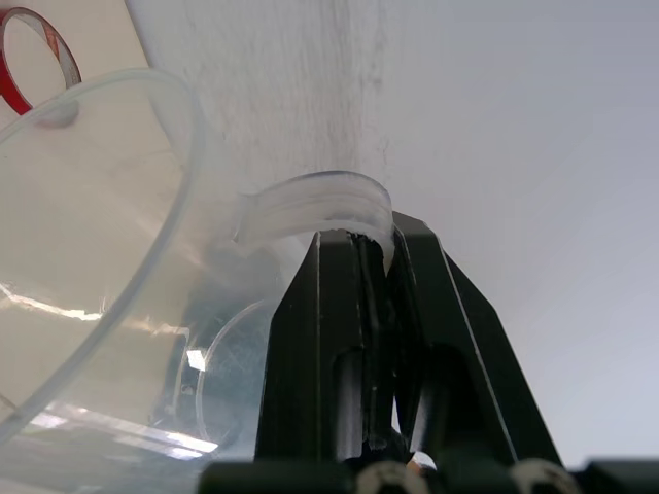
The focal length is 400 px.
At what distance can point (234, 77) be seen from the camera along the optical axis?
555mm

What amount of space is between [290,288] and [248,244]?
0.066 ft

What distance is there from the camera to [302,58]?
1.760 ft

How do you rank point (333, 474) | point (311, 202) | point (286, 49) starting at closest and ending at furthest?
point (333, 474), point (311, 202), point (286, 49)

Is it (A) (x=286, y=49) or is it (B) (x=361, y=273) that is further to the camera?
(A) (x=286, y=49)

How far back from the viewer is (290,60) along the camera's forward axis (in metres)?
0.54

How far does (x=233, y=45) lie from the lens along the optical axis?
52.6cm

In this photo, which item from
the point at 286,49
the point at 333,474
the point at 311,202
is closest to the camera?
the point at 333,474

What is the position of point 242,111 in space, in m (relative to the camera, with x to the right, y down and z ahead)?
(-0.128, -0.194, 0.590)

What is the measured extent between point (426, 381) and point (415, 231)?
27 mm

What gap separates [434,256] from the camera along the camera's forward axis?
0.07 metres

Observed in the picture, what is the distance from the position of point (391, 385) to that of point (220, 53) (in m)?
0.56

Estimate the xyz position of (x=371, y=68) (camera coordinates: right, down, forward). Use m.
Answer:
(0.055, -0.232, 0.530)

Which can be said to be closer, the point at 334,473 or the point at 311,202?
the point at 334,473

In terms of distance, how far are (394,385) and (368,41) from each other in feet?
1.73

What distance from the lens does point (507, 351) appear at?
62mm

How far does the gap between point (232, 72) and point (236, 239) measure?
53.2cm

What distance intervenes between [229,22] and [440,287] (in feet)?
1.79

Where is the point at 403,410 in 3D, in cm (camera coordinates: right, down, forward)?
(1.2, 2.7, 6.6)

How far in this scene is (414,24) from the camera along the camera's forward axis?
1.557ft

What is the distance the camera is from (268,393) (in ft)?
0.20

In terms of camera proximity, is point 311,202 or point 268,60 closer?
point 311,202

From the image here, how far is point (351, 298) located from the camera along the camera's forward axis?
6.4 cm
